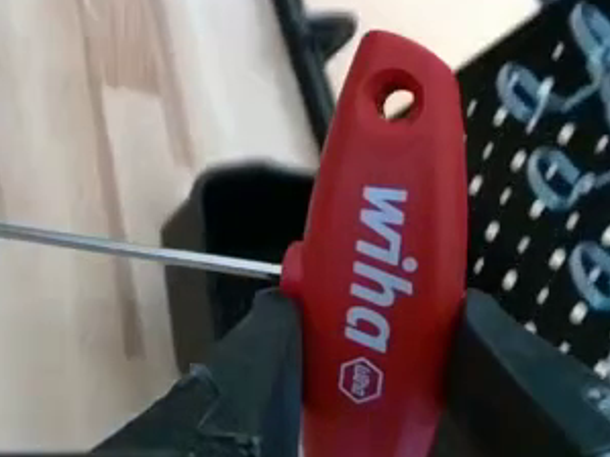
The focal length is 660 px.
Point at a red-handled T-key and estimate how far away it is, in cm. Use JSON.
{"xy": [374, 270], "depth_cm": 9.5}
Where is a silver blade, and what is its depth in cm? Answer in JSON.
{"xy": [196, 260], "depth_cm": 30.0}
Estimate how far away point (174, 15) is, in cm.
48.9
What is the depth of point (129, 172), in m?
0.396
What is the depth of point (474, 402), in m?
0.086
